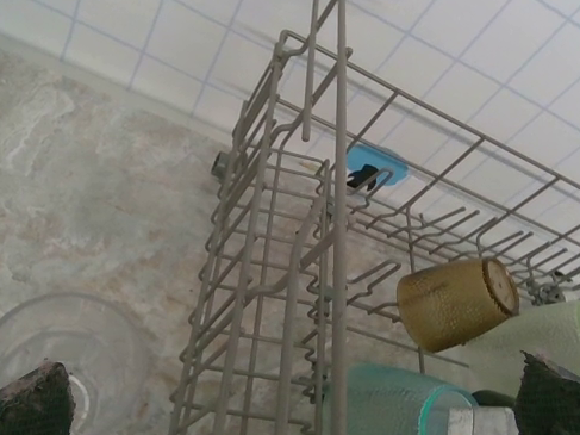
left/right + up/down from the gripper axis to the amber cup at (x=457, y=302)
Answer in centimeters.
13.2 centimeters right, 15.2 centimeters down.

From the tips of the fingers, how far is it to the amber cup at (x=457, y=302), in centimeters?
30.7 centimeters.

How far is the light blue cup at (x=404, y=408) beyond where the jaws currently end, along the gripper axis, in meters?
0.141 meters.

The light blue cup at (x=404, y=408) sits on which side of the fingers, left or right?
Right.

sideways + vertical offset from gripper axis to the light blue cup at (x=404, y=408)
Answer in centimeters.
7.2 centimeters right, 16.8 centimeters down.

